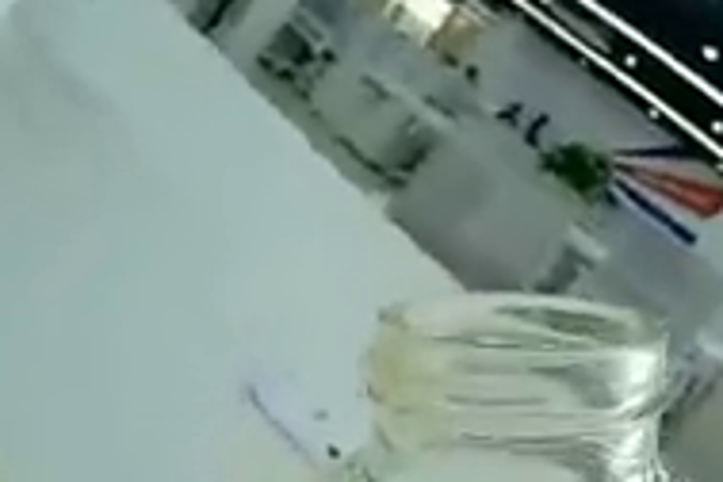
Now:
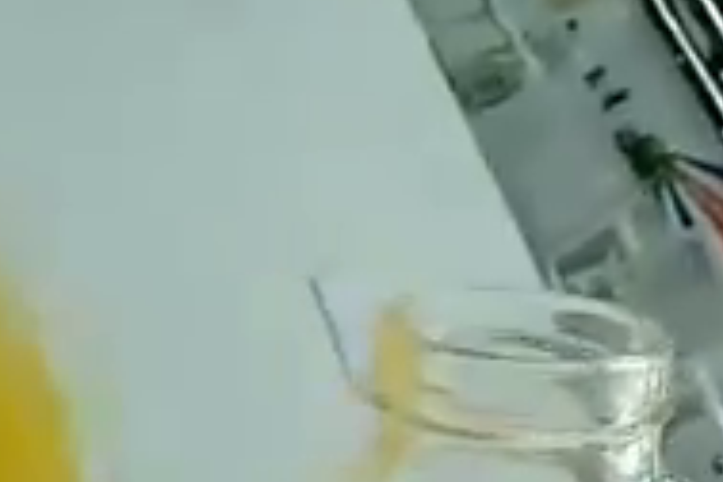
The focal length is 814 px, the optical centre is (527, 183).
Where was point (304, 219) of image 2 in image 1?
[225, 344]
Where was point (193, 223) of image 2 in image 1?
[121, 378]
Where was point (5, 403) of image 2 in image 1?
out of view
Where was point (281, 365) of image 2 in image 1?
[235, 467]
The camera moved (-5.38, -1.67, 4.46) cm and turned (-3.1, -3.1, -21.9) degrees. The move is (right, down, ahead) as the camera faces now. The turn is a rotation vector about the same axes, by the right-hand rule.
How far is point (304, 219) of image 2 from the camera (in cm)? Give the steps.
Same point in image 1: (225, 344)
Lens distortion: too large to triangulate
Estimated depth ≈ 41.1 cm
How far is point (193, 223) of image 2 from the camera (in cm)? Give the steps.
Same point in image 1: (121, 378)
Lens distortion: too large to triangulate
Estimated depth ≈ 30.3 cm
